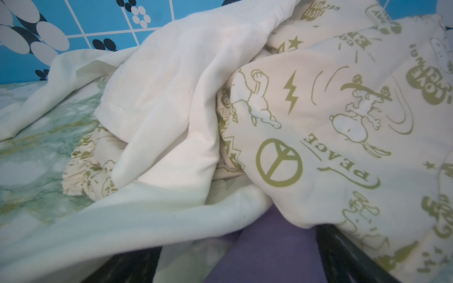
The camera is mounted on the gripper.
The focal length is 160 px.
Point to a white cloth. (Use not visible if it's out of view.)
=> column 171, row 102
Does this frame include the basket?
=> no
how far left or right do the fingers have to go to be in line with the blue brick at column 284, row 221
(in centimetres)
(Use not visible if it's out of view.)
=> not visible
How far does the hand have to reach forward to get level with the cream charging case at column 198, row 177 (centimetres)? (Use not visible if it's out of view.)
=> not visible
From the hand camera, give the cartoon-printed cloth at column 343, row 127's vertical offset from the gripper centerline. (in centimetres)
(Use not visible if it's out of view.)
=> 3.7cm up
